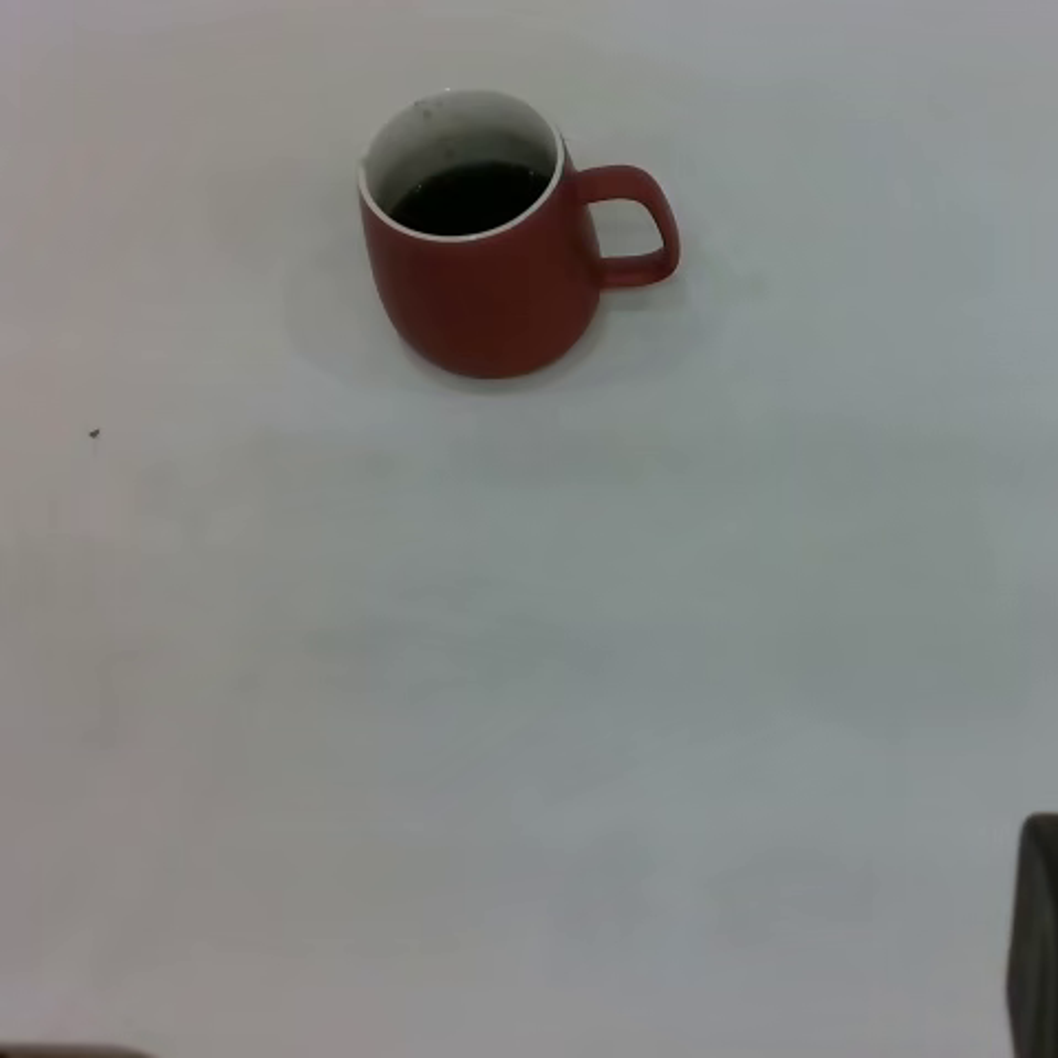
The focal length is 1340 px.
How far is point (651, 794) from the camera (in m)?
0.48
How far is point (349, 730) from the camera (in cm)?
49.4
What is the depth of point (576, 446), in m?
0.55
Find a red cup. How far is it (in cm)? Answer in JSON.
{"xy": [486, 252], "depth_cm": 51.5}
